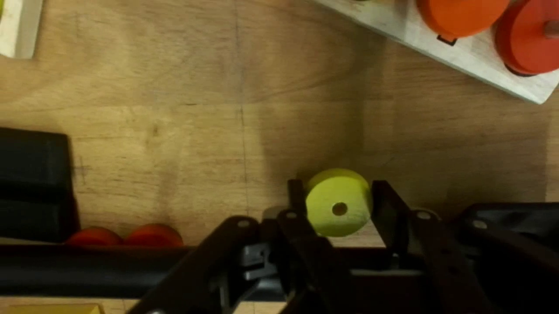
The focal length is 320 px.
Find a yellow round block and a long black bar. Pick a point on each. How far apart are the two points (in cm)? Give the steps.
Yellow round block: pixel (353, 201), depth ≈ 15.8 cm
Long black bar: pixel (109, 271), depth ≈ 17.5 cm
Difference in the image plane ≈ 13.5 cm
Depth difference = 17.5 − 15.8 = 1.7 cm
Straight-line distance = √(difference in the image plane² + depth difference²) = √(13.5² + 1.7²) = 13.6 cm
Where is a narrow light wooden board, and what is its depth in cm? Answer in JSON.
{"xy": [480, 59], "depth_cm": 15.3}
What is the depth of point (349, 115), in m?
0.176
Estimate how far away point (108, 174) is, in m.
0.191
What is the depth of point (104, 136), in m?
0.183
